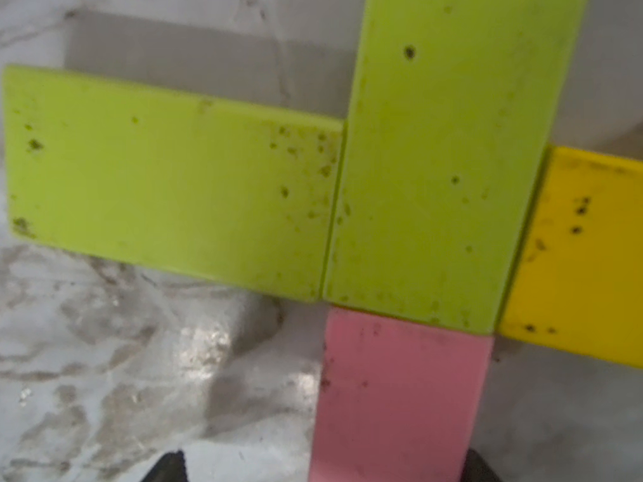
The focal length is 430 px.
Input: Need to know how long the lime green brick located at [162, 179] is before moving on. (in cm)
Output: approximately 5.8 centimetres
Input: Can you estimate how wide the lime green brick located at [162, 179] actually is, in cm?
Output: approximately 2.9 centimetres
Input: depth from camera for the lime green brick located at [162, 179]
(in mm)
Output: approximately 72 millimetres
